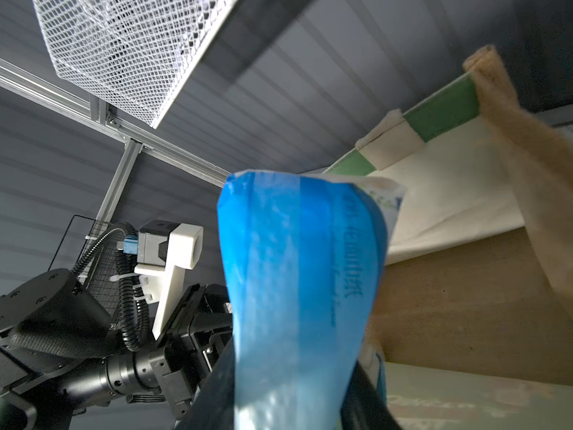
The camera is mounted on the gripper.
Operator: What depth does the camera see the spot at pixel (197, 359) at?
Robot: Roughly 19.6cm from the viewpoint.
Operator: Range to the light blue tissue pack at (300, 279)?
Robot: It's 6.1cm away.
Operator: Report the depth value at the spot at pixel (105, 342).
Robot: Roughly 20.9cm.
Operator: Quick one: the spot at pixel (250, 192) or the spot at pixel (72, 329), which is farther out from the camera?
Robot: The spot at pixel (72, 329) is the more distant one.
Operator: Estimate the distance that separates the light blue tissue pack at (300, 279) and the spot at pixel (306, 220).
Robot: Best guess: 1.4cm.
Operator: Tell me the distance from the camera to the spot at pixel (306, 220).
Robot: 6.3cm, roughly.
